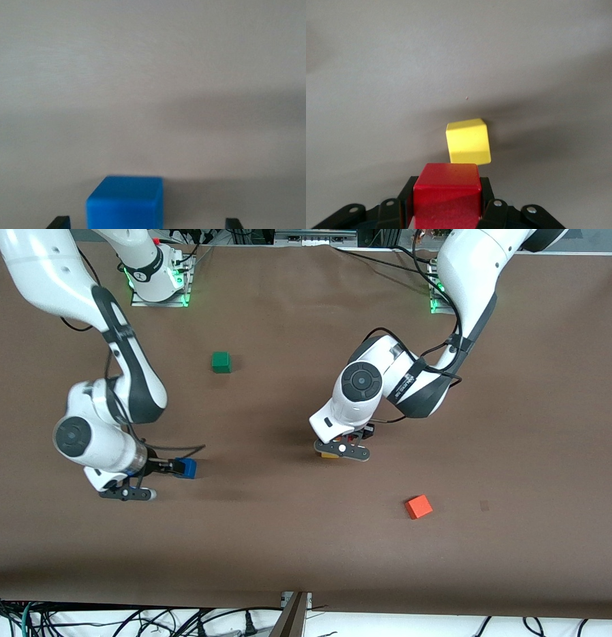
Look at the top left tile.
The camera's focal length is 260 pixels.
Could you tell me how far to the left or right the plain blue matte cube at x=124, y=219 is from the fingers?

Left by 1.9cm.

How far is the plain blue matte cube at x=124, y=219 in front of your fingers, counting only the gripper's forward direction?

1.5cm.

